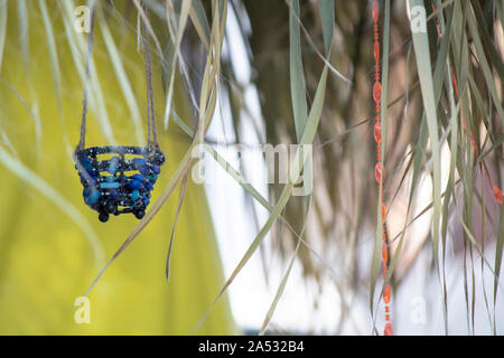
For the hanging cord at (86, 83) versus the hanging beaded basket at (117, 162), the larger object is the hanging beaded basket.
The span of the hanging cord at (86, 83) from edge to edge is 0.4 centimetres.
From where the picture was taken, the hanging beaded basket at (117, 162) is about 71.0 centimetres away.
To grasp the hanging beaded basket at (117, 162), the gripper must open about 8.0 centimetres.
